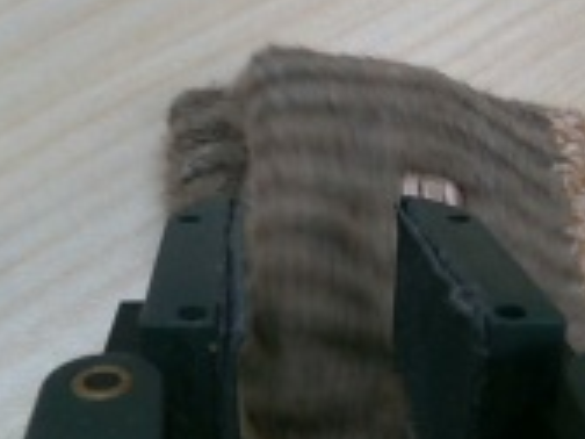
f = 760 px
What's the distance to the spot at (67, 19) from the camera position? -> roughly 7.1 in
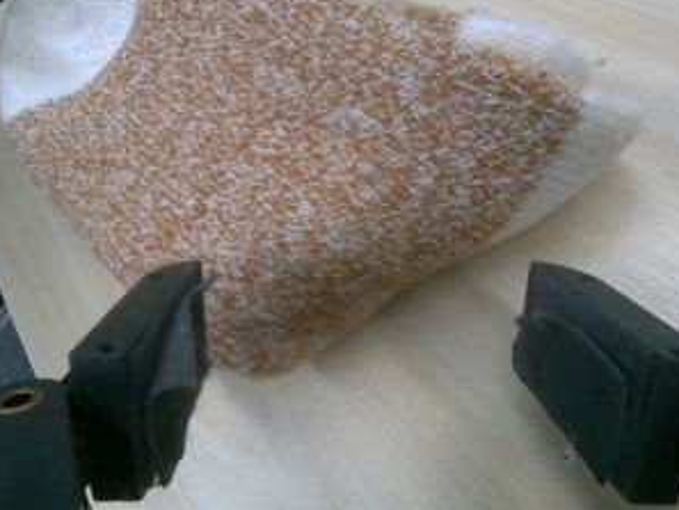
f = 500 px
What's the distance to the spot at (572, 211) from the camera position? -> roughly 5.0 in
